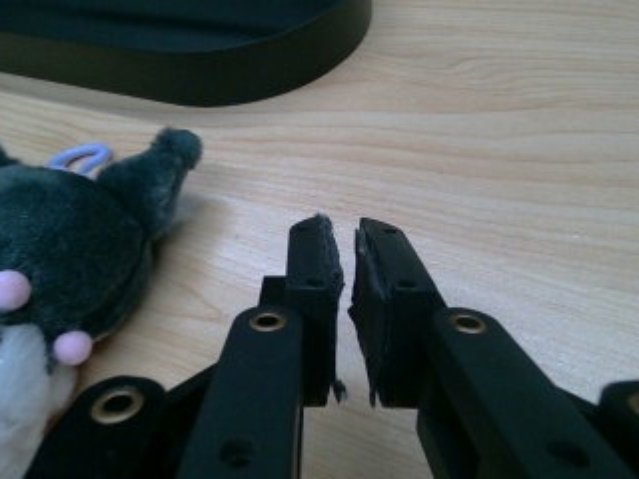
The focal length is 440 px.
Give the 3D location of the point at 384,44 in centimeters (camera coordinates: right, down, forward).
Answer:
(3.3, -10.1, 22.5)

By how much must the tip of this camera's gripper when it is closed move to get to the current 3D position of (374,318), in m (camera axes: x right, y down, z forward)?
(0.005, 0.009, -0.028)

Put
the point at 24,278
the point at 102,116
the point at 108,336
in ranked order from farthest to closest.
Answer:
1. the point at 102,116
2. the point at 108,336
3. the point at 24,278

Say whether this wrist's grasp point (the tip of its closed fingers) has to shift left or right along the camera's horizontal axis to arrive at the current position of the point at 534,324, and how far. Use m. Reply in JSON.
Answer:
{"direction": "right", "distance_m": 0.061}

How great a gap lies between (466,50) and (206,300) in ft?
0.565

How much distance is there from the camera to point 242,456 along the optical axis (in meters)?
0.049

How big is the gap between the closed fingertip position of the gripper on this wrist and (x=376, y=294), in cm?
3.0

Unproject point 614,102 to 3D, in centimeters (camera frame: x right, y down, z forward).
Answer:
(12.4, -5.8, 18.5)

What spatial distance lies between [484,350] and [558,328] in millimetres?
83

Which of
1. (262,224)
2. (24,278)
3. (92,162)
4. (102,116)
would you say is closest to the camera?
(24,278)

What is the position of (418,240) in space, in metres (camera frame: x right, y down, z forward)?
(0.035, 0.000, 0.156)

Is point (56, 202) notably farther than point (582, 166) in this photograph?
No

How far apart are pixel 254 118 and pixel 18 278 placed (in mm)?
124

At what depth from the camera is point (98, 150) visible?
20.0 centimetres

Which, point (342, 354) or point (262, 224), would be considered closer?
point (342, 354)

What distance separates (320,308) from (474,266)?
8.7 cm

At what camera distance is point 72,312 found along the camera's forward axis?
0.399ft

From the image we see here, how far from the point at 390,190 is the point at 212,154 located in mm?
80

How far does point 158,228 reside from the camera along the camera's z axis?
15.0 cm

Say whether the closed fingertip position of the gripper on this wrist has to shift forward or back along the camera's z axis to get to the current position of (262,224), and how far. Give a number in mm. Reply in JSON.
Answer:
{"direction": "forward", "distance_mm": 55}

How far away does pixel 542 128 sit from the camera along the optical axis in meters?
0.181

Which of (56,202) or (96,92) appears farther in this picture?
(96,92)

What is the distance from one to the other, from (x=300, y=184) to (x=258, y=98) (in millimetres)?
60

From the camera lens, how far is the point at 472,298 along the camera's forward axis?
142 mm

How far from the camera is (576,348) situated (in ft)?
0.426

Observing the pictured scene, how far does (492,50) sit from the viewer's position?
213 millimetres

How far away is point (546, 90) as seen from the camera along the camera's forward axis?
0.635ft
